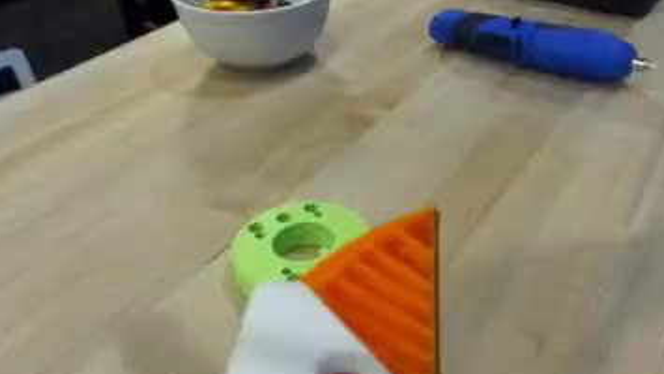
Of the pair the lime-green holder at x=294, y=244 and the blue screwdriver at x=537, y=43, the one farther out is the blue screwdriver.
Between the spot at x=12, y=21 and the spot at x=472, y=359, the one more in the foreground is the spot at x=472, y=359.
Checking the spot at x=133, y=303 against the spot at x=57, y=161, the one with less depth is the spot at x=133, y=303.
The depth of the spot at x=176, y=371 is fifteen inches.
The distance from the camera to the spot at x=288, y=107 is twenty-four inches.
